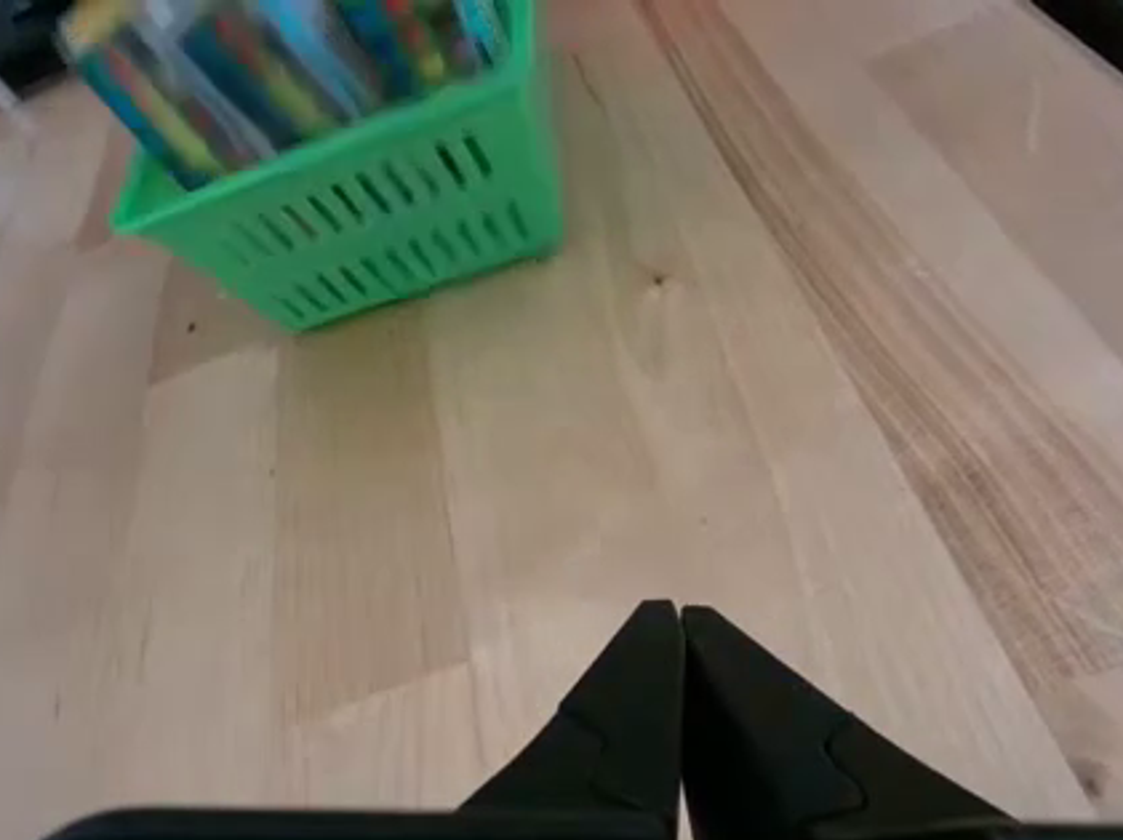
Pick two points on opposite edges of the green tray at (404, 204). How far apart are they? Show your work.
True size: about 9.9 cm
Edge pixels: (194, 266), (548, 115)
Apparent size = sqrt((548 - 194)^2 + (266 - 115)^2) = 385 px
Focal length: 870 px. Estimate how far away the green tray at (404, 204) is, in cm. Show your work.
Distance = focal length * true size / apparent size = 870 * 9.9 / 385 = 22.4 cm
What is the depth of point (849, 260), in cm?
20.3
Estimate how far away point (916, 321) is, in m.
0.19
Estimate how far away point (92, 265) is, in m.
0.32
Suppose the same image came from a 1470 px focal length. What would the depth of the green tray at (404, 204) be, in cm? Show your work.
Distance = focal length * true size / apparent size = 1470 * 9.9 / 385 = 37.8 cm
